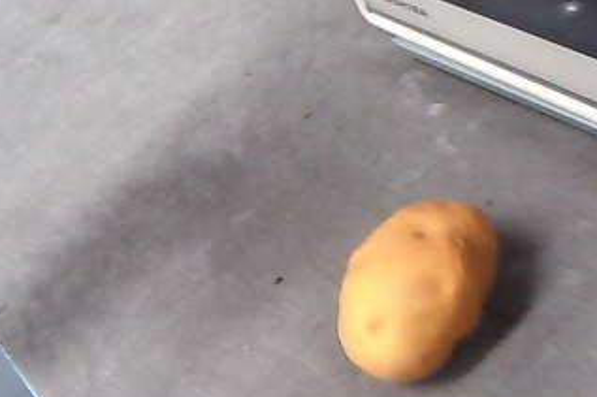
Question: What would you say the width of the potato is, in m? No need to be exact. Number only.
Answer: 0.07

